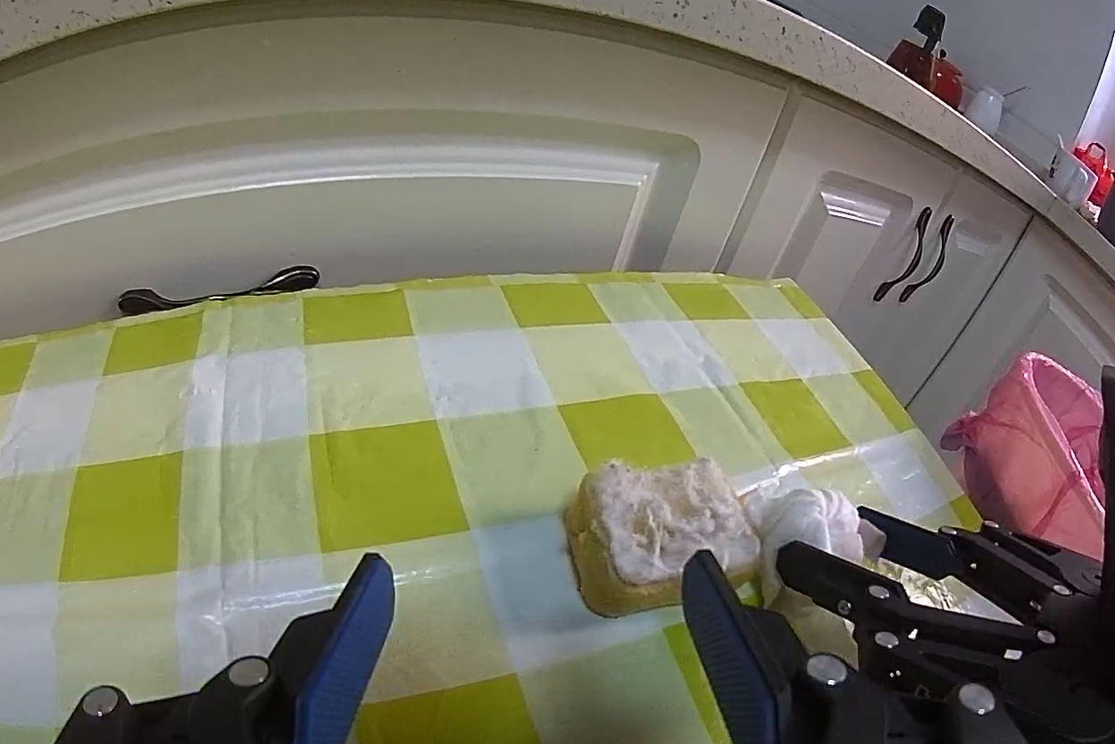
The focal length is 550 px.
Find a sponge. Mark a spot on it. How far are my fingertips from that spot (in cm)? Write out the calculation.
Where the fingertips would meet: at (538, 570), depth: about 13.1 cm
Sponge: at (634, 522), depth: about 18.6 cm
Forward = object depth - fingertip depth = 18.6 - 13.1 = 5.5 cm
Right of the fingertips: about 3.3 cm
Down from the fingertips: about -0.2 cm
Straight-line distance = sqrt(forward^2 + right^2 + down^2) = sqrt(5.5^2 + 3.3^2 + (-0.2)^2) = 6.4 cm
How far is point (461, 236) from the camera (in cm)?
32.3
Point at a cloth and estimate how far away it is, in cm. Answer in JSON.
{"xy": [128, 501], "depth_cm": 17.7}
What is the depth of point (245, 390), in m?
0.228
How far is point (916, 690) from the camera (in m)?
0.108
